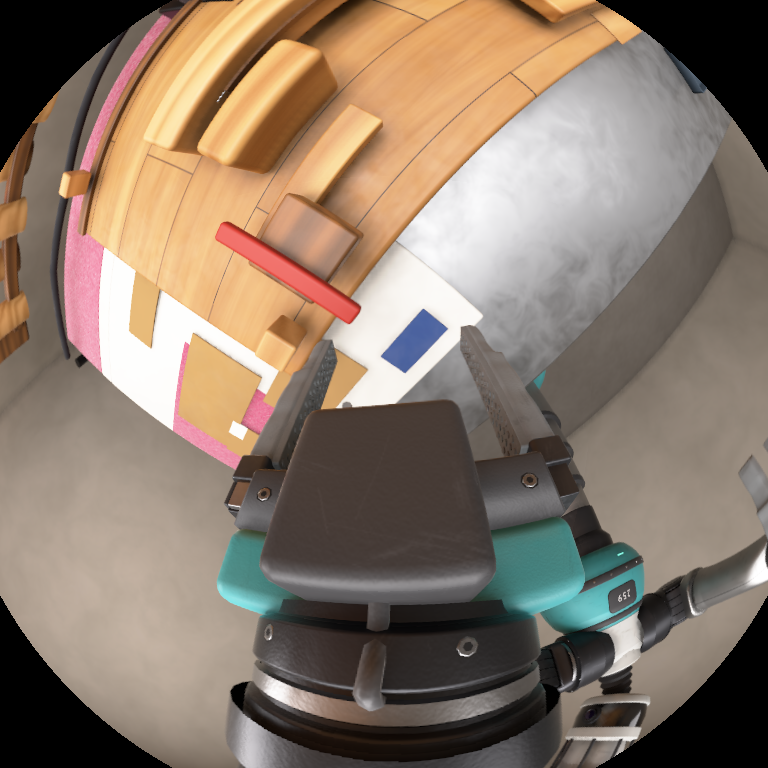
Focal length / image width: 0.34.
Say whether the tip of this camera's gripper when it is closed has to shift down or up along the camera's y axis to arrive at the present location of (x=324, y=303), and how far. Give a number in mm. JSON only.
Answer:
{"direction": "up", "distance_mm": 45}

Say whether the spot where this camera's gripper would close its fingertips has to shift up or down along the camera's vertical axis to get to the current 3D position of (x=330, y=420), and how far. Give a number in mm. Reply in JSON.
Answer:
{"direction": "down", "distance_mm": 33}

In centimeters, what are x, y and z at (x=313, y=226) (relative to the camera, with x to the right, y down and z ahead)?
(-6.1, -13.5, 19.4)

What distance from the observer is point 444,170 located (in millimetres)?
215

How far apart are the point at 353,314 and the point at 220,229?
15.2 centimetres

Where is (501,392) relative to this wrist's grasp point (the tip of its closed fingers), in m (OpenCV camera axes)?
(0.039, 0.029, -0.067)

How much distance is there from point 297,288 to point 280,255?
3.4 centimetres

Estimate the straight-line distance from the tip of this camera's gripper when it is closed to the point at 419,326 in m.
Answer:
0.216

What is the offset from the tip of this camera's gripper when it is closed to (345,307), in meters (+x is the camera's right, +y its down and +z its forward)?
(-0.042, -0.041, 0.057)

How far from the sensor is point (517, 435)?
0.080 metres

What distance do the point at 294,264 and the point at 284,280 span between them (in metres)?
0.017

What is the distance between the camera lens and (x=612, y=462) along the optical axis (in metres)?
1.163

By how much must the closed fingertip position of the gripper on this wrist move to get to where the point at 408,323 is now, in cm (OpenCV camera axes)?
(2.7, -6.2, 20.7)

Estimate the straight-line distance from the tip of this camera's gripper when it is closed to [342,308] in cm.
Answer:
8.4

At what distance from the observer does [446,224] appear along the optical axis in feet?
0.984

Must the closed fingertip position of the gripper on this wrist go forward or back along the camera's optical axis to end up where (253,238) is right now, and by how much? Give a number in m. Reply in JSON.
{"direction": "forward", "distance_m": 0.022}

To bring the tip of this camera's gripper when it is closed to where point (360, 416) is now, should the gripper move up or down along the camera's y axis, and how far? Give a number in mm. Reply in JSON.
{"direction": "down", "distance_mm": 32}

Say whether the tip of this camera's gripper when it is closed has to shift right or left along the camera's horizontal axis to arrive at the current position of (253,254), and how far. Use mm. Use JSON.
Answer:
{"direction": "left", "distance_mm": 123}

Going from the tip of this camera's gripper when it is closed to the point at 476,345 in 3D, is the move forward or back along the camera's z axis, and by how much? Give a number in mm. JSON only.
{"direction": "back", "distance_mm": 33}

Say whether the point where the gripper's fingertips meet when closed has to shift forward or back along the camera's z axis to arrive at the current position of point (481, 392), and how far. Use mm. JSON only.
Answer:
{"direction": "back", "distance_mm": 44}
